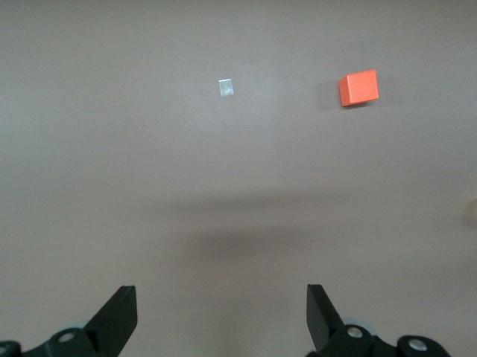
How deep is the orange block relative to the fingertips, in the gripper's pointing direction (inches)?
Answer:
The along-axis distance from the fingertips to the orange block works out to 13.5 inches.
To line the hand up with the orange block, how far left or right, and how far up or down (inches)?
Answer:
Depth aside, aligning with the orange block needs a move of 8.3 inches to the right and 7.6 inches up.
